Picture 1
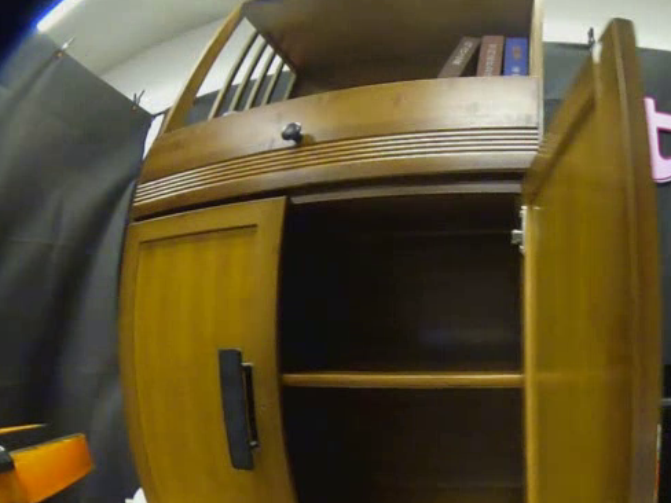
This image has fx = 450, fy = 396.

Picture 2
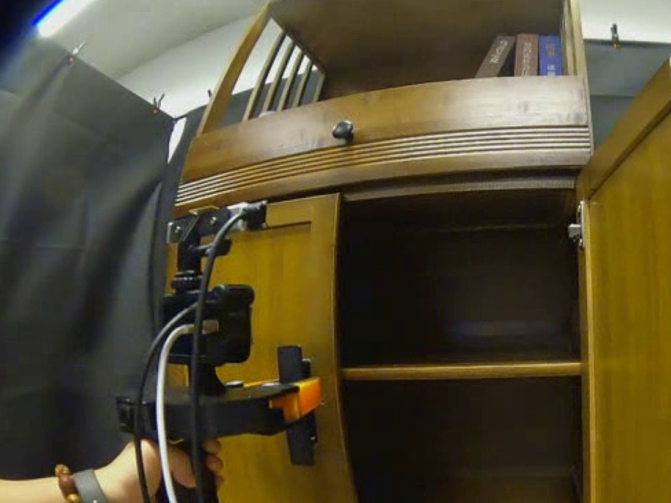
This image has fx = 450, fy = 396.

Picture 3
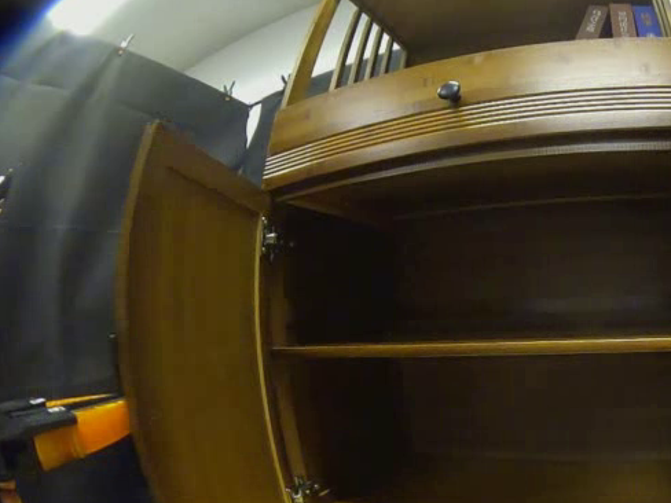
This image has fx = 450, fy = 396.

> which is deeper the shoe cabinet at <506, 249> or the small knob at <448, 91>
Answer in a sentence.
The shoe cabinet is the more distant one.
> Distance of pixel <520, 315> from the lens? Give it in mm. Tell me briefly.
Around 703 millimetres.
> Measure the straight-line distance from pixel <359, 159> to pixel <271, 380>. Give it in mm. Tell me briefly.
roughly 317 millimetres
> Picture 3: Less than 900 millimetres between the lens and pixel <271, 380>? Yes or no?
Yes
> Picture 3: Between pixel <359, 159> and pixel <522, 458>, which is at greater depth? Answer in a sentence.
Pixel <522, 458>, it's more distant.
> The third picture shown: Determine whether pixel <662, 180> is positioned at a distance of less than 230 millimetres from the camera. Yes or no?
No
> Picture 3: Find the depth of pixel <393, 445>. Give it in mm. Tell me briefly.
About 758 millimetres from the camera.
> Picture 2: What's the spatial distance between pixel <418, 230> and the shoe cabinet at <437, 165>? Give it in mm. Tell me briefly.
Around 240 millimetres, point to point.
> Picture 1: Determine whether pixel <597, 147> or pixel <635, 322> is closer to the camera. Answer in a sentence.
I'd say pixel <635, 322>.
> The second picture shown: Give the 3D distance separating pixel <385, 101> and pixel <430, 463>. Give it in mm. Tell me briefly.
Roughly 713 millimetres in a straight line.
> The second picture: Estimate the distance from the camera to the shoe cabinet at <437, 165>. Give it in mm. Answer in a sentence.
The shoe cabinet at <437, 165> sits about 480 millimetres away.
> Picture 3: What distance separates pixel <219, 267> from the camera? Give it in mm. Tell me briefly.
Depth: 500 millimetres.
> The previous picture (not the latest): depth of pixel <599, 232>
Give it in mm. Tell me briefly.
334 millimetres from the camera.
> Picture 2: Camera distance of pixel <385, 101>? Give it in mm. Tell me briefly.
539 millimetres, roughly.
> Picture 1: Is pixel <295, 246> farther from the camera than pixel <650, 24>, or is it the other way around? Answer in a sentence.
Pixel <650, 24> is farther.
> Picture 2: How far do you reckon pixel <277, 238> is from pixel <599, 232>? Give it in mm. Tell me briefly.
Approximately 364 millimetres.
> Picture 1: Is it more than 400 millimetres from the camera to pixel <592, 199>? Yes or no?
No
